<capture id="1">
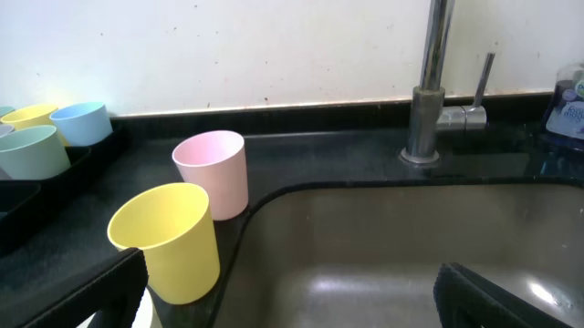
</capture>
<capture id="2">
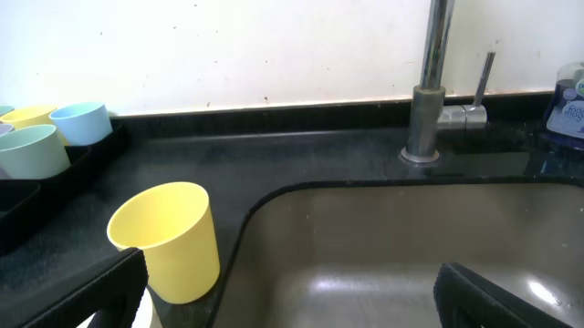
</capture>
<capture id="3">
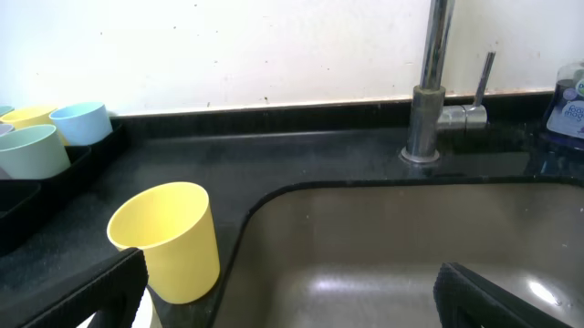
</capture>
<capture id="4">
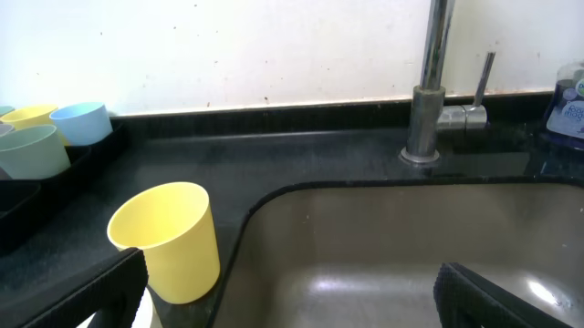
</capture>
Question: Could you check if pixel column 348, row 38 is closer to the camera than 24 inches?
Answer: Yes.

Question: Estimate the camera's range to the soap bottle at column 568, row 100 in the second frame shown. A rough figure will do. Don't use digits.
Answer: Fourteen inches.

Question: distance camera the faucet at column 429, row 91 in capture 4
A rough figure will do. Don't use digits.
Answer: Fourteen inches.

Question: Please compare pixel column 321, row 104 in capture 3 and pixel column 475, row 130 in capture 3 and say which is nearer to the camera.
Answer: Pixel column 475, row 130 in capture 3.

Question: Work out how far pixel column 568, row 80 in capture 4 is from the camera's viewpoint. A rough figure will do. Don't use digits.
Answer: Fourteen inches.

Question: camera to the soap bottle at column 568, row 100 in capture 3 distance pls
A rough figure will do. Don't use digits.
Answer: Fourteen inches.

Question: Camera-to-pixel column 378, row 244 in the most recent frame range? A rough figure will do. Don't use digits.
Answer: Thirteen inches.

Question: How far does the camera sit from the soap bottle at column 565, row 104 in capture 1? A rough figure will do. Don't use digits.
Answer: Fourteen inches.

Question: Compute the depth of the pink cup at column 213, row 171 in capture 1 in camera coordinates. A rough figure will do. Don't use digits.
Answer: Eleven inches.

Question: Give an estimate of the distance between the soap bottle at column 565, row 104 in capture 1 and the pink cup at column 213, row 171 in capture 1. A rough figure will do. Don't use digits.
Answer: Seventeen inches.

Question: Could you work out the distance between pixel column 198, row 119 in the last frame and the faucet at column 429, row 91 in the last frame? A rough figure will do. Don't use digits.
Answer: Fourteen inches.

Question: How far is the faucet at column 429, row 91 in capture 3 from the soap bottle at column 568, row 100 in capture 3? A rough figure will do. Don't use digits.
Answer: Seven inches.

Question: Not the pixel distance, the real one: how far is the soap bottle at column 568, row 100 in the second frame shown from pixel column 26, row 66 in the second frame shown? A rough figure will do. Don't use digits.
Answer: Thirty-one inches.

